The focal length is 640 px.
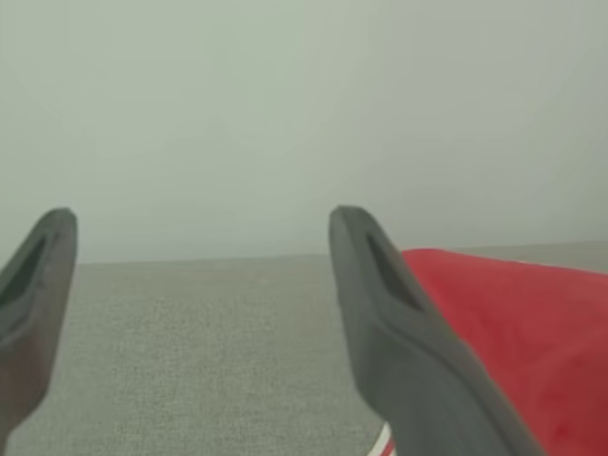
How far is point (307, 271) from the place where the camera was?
0.47 m

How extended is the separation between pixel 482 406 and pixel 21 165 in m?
0.60

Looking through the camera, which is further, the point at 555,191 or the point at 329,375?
the point at 555,191

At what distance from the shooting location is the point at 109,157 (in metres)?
0.60

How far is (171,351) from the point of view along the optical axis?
0.36 metres

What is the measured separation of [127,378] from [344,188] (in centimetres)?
37.0

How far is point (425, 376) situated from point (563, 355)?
0.863ft

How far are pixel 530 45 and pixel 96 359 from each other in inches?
19.81

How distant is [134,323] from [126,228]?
26.1 centimetres

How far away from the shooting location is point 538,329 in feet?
1.08

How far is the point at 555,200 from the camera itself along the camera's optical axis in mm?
709

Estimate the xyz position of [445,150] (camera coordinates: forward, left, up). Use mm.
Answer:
(664, -140, 79)

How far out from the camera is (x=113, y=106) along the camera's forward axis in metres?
0.58

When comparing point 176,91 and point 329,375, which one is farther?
point 176,91

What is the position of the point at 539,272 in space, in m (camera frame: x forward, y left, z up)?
(0.357, -0.123, -0.023)

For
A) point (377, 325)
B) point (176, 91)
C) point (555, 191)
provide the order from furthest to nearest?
point (555, 191)
point (176, 91)
point (377, 325)

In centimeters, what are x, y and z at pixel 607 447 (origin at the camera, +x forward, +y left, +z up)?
(28.9, -12.7, -9.3)

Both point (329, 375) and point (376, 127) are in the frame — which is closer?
point (329, 375)

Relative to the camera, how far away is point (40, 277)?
8.9 centimetres

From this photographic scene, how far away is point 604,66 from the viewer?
2.157 feet

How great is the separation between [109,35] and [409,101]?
0.29m

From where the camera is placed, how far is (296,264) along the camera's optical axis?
0.48 meters

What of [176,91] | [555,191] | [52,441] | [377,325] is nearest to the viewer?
[377,325]
